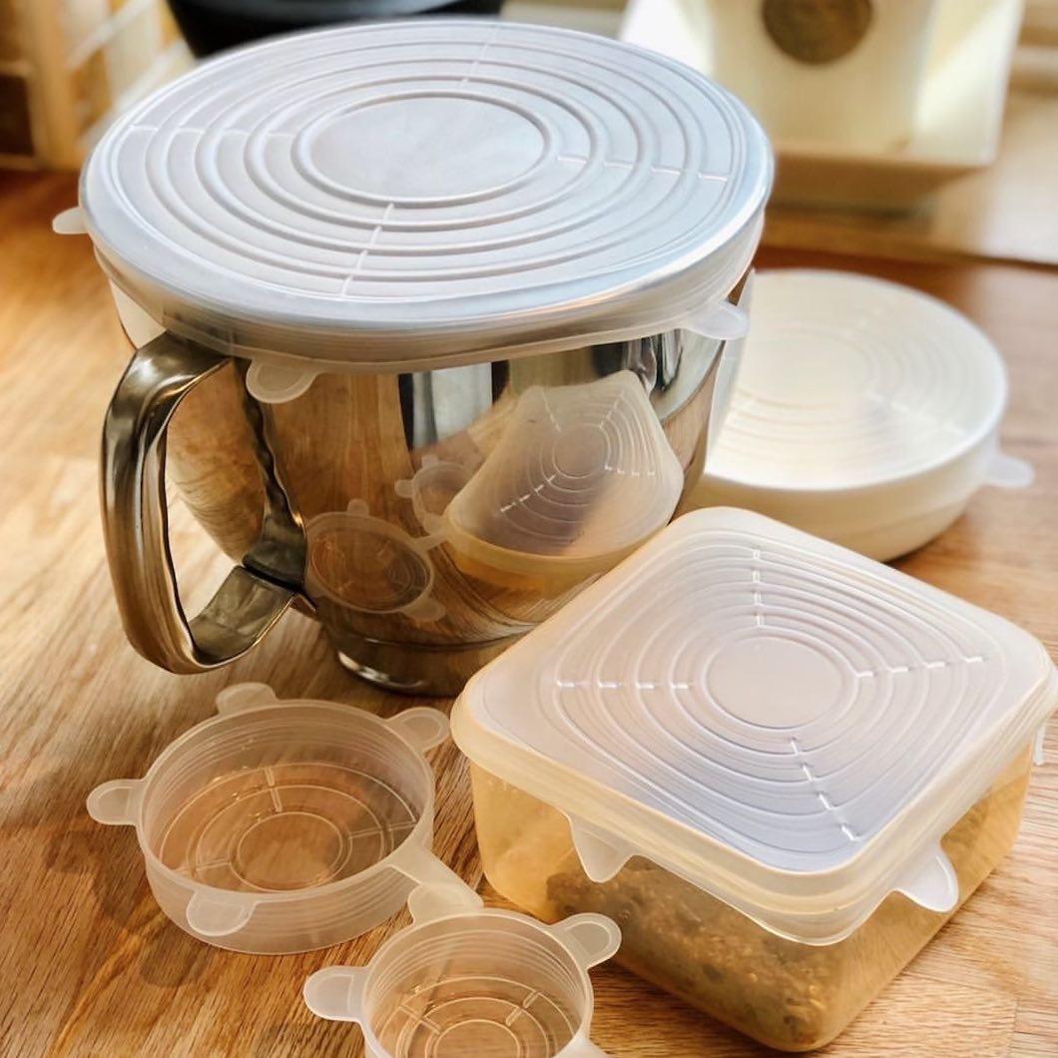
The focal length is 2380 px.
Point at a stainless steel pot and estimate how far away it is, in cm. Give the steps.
Pixel: (411, 332)
Edge pixels: (121, 602), (692, 73)
Span in pixels = √((692 - 121)² + (602 - 73)²) = 778 px
Actual span ≈ 26.0 cm
Distance = focal length × actual span / span in pixels = 2380 × 26.0 / 778 = 79.5 cm
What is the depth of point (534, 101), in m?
0.849
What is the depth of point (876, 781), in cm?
75.2
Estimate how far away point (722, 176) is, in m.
0.808
